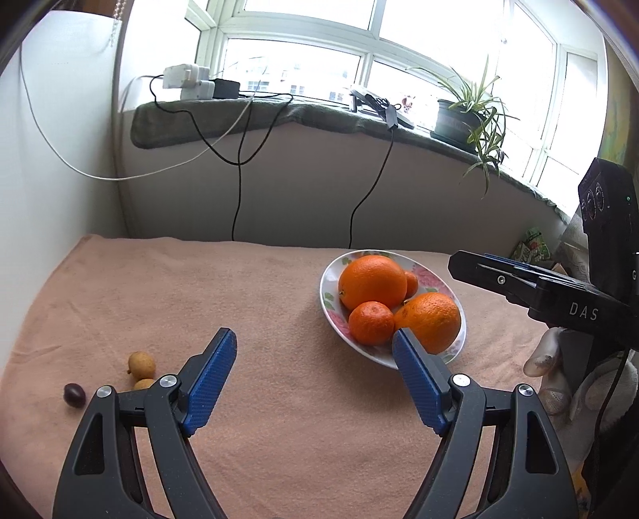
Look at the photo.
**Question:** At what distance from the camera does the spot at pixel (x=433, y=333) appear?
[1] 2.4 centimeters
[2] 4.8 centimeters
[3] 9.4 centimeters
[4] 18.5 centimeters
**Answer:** [4] 18.5 centimeters

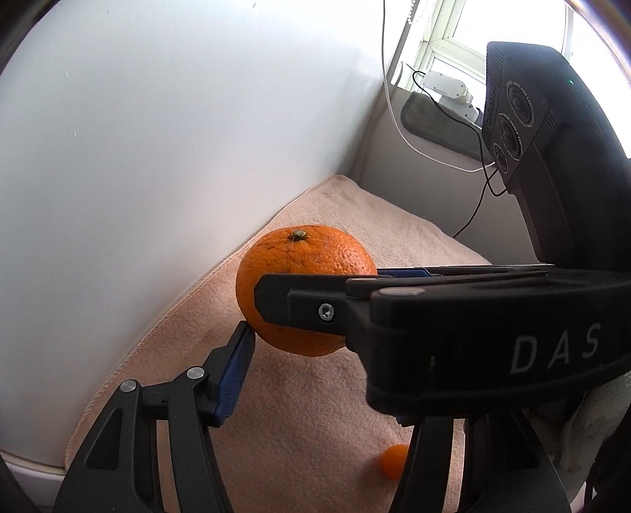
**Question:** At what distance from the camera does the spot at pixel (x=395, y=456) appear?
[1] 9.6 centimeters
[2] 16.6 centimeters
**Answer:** [1] 9.6 centimeters

